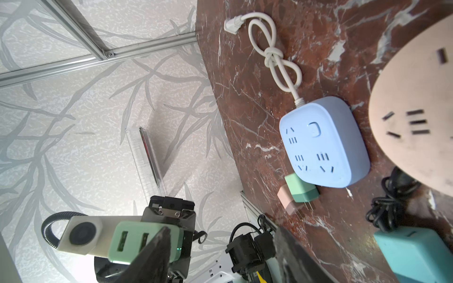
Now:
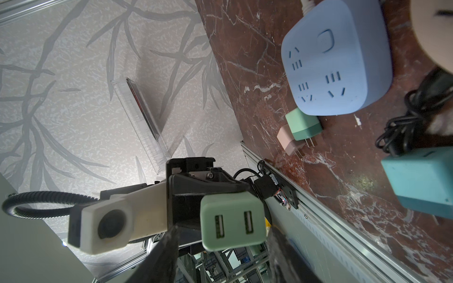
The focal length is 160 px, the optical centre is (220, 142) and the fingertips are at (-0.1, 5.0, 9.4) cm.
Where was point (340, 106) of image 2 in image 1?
[331, 181]
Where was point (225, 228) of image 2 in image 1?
out of view
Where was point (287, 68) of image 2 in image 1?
[284, 140]
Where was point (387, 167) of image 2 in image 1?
[379, 242]
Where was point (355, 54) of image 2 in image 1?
[337, 144]
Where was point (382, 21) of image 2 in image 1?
[355, 122]
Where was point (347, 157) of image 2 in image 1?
[345, 224]
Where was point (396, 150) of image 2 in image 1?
[384, 226]
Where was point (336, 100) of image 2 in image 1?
[327, 175]
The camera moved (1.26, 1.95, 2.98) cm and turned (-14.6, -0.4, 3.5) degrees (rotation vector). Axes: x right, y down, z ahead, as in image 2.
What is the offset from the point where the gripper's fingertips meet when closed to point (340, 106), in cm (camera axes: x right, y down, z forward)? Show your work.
Same point in image 1: (331, 181)
Lens distortion: small, but non-square pixels can throw off triangulation
Depth ≈ 15.8 cm
Right of the camera ≈ 11.9 cm
Down from the camera ≈ -3.3 cm
Offset = (right, down, depth) − fingertips = (11.9, -3.3, 15.8) − (-0.1, 5.0, 9.4) = (12.0, -8.3, 6.4) cm
Between the fingers? no
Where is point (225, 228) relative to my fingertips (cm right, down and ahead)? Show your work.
Same point in image 1: out of view, so can't triangulate
Depth ≈ 9.7 cm
Right of the camera ≈ 0.3 cm
Down from the camera ≈ 4.8 cm
Offset = (right, down, depth) − fingertips = (0.3, 4.8, 9.7) − (-0.1, 5.0, 9.4) = (0.4, -0.2, 0.3) cm
Between the fingers? yes
